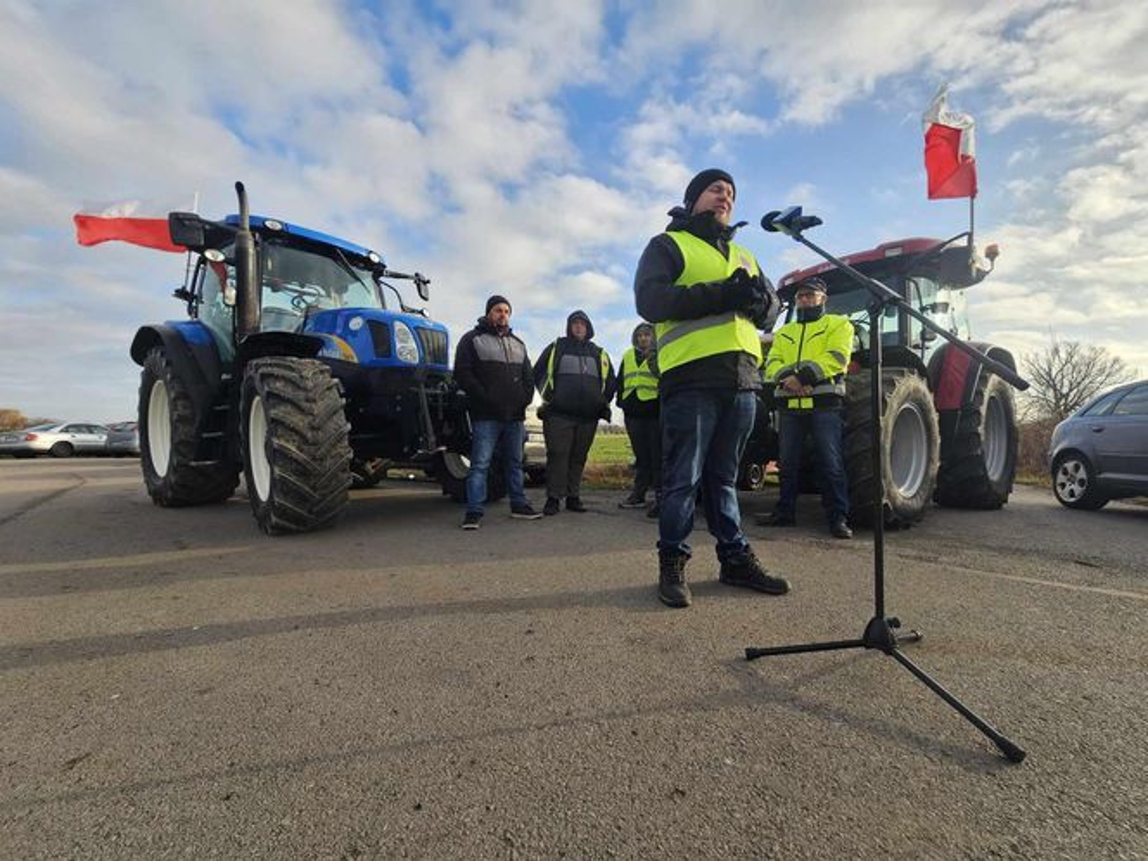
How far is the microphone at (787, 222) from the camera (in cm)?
211.7
